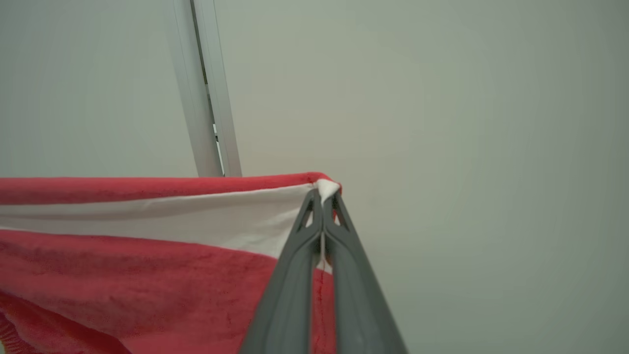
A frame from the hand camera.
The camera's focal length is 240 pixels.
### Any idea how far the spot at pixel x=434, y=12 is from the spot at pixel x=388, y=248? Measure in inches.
A string stretched from the spot at pixel x=434, y=12 to the spot at pixel x=388, y=248 would measure 15.2 inches.

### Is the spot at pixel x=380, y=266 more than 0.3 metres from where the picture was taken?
yes

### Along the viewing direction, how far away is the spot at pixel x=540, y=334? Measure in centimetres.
The camera is separated from the spot at pixel x=540, y=334 by 48.0 centimetres.

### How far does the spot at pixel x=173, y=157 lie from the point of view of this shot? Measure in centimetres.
From the lens, the spot at pixel x=173, y=157 is about 42.8 centimetres away.

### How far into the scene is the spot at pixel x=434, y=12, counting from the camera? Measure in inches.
Seen from the camera, the spot at pixel x=434, y=12 lies at a depth of 13.8 inches.

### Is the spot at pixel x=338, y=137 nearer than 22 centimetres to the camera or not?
no

